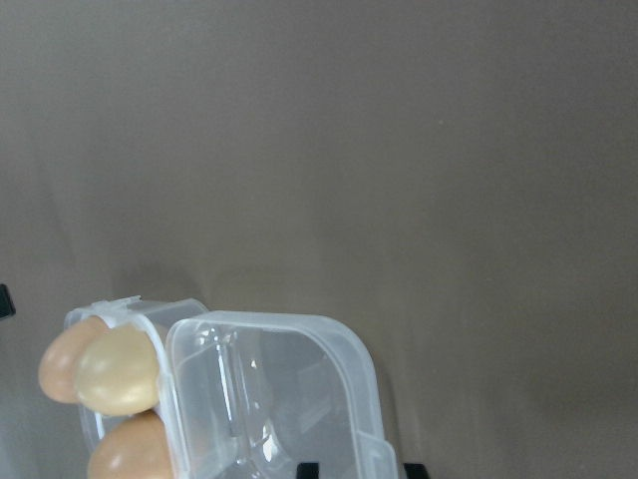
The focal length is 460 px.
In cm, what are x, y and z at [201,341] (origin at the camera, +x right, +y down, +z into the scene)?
(-5.7, 5.0, 22.1)

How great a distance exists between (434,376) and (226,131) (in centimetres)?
13.8

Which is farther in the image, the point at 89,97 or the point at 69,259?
the point at 69,259

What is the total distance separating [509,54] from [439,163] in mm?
37

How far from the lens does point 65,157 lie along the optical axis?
0.32m

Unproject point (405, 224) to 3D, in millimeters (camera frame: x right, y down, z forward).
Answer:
(30, -5, 161)

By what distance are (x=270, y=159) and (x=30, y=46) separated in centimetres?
24.9

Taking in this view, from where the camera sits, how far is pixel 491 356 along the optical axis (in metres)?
0.15

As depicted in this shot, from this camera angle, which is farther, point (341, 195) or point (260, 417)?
point (260, 417)

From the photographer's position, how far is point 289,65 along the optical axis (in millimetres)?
182

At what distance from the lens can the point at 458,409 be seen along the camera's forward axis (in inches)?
6.31

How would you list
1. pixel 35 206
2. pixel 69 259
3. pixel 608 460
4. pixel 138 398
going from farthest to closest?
pixel 35 206 > pixel 69 259 > pixel 138 398 > pixel 608 460

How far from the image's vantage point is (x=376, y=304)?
0.574 ft

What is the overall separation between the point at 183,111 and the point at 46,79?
0.16 meters

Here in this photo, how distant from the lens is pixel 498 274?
0.14 meters

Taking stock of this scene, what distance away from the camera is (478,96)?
0.455ft

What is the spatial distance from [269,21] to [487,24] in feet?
0.29

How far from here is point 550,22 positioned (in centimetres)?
12.4

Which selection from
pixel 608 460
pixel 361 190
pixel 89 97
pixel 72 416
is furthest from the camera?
pixel 72 416

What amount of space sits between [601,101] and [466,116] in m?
0.04

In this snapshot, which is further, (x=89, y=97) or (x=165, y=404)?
(x=89, y=97)

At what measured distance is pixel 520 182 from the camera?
13.5 centimetres

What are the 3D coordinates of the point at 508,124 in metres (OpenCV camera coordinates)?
(0.055, -0.033, 0.135)
